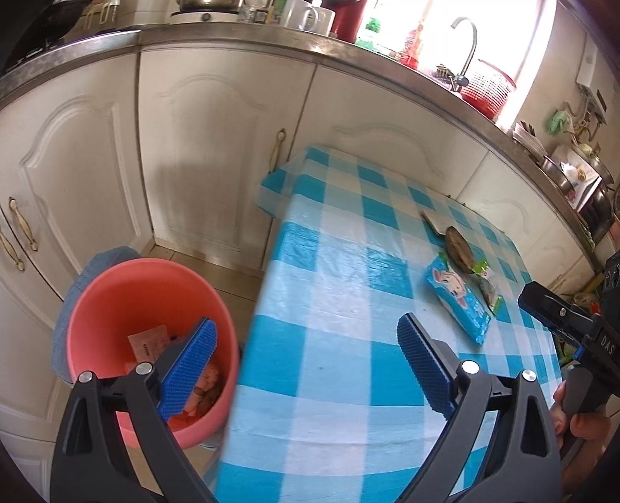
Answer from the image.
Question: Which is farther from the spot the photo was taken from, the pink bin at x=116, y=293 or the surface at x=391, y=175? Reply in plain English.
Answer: Comparing the surface at x=391, y=175 and the pink bin at x=116, y=293, the more distant object is the surface at x=391, y=175.

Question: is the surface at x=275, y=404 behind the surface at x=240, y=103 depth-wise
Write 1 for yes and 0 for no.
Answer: 0

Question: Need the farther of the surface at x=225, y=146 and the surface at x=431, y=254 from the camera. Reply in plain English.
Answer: Of the pair the surface at x=225, y=146 and the surface at x=431, y=254, the one farther out is the surface at x=225, y=146.

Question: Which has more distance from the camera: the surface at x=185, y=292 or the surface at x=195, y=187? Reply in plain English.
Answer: Measured from the camera, the farther of the surface at x=195, y=187 and the surface at x=185, y=292 is the surface at x=195, y=187.

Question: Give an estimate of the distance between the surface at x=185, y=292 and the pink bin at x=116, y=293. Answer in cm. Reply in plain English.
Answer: The Euclidean distance from the surface at x=185, y=292 to the pink bin at x=116, y=293 measures 10.2 centimeters.

